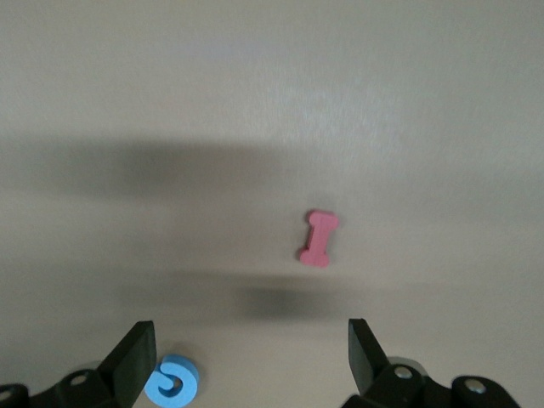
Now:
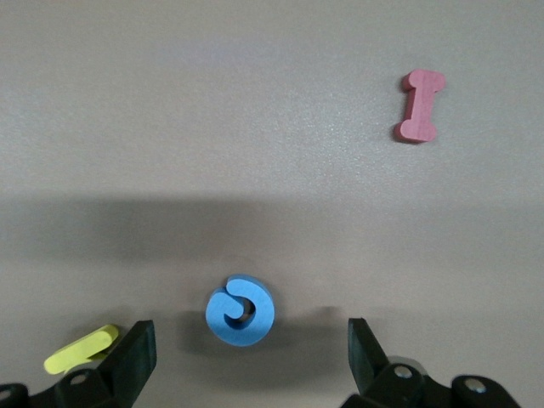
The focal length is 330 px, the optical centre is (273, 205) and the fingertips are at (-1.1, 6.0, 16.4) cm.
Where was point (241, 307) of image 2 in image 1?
[171, 382]
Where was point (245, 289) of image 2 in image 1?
[175, 369]
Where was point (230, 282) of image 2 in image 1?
[163, 364]
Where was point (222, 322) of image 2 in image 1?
[156, 392]
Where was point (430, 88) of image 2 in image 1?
[326, 228]
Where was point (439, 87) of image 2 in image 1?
[333, 227]
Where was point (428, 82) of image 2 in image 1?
[325, 222]
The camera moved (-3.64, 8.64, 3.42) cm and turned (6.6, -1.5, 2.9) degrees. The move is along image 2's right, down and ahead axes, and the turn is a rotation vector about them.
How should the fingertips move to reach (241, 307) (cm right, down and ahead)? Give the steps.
In image 1: (171, 382)
Lens distortion: small
Corrected for the turn = (171, 382) rotated by (-6.6, 1.5, -2.9) degrees = (184, 438)
Disparity in y = 438 - 307 = 131 px
Pixels from centre = 438 - 205 = 233 px
Depth = (focal length * move down - pixels from centre * move ahead) / disparity = (330 * 8.64 - 233 * 3.42) / 131 = (2851.2 - 796.86) / 131 = 2054.34 / 131 = 15.7 cm
Right of the camera = (x - centre x) * depth / focal length = (241 - 273) * 15.7 / 330 = -1.5 cm
Down from the camera = (y - centre y) * depth / focal length = (307 - 205) * 15.7 / 330 = 4.9 cm
Offset = (right, down, depth) - fingertips = (-1.5, 4.9, 15.7) - (-1.1, 6.0, 16.4) = (-0.4, -1.1, -0.7) cm
Would closing now pinch that exact spot? maybe
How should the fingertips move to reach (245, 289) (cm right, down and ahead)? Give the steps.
In image 1: (175, 369)
Lens distortion: small
Corrected for the turn = (175, 369) rotated by (-6.6, 1.5, -2.9) degrees = (188, 423)
Disparity in y = 423 - 289 = 134 px
Pixels from centre = 423 - 205 = 218 px
Depth = (focal length * move down - pixels from centre * move ahead) / disparity = (330 * 8.64 - 218 * 3.42) / 134 = (2851.2 - 745.56) / 134 = 2105.64 / 134 = 15.7 cm
Right of the camera = (x - centre x) * depth / focal length = (245 - 273) * 15.7 / 330 = -1.3 cm
Down from the camera = (y - centre y) * depth / focal length = (289 - 205) * 15.7 / 330 = 4.0 cm
Offset = (right, down, depth) - fingertips = (-1.3, 4.0, 15.7) - (-1.1, 6.0, 16.4) = (-0.2, -2.0, -0.7) cm
Would closing now pinch that exact spot? no
